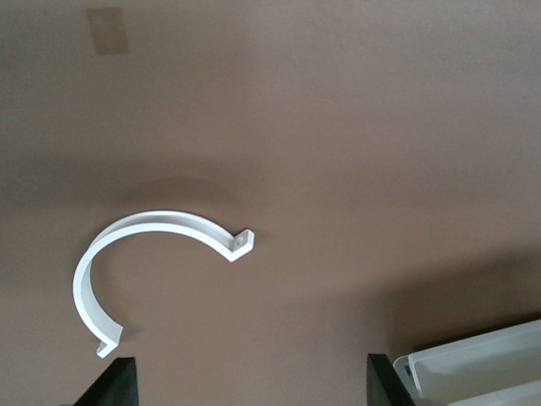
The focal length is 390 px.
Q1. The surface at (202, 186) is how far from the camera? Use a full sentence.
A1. From where the picture was taken, the surface at (202, 186) is about 13.1 in away.

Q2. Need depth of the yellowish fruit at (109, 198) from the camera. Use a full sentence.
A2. I don't see a yellowish fruit.

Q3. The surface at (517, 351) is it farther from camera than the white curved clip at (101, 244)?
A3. yes

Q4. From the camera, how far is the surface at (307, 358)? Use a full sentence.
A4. In camera coordinates, the surface at (307, 358) has a depth of 17.2 in.

